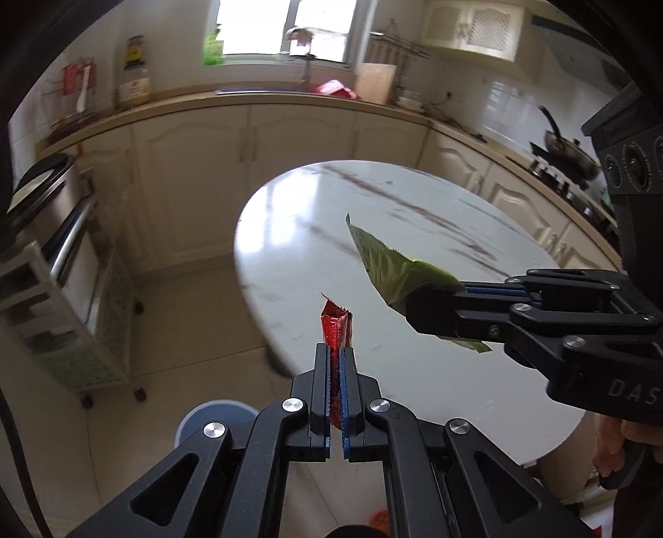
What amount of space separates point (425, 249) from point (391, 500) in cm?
27.5

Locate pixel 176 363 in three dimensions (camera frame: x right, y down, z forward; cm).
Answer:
(-54.2, 24.7, 75.1)

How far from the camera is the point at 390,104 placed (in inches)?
53.14

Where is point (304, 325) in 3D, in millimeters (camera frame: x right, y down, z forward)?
(-22, 25, 185)

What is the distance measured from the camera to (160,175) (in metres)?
0.674

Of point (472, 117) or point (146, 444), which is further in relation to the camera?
point (472, 117)

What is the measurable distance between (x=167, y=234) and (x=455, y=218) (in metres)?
0.950

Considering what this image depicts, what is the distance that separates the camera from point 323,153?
92.6 cm

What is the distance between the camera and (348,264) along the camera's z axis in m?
0.243

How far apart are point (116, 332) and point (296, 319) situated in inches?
30.53

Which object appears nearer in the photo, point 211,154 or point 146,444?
point 146,444

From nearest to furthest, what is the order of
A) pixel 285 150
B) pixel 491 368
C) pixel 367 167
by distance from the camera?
1. pixel 491 368
2. pixel 367 167
3. pixel 285 150

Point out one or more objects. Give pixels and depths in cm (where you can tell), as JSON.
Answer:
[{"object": "big jar", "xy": [134, 79]}, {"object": "pan", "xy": [568, 149]}, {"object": "round white marble table", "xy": [315, 232], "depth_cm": 27.2}, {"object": "red wrapper", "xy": [337, 327], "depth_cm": 12.2}, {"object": "cutting board", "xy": [374, 83], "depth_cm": 98.0}, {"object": "blue bin", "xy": [216, 418]}]

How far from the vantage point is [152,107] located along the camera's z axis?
1.652ft

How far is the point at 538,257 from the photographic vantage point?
0.374m

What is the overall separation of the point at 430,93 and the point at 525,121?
2.426 feet

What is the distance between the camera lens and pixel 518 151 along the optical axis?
113.0 centimetres

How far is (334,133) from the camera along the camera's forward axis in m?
0.879
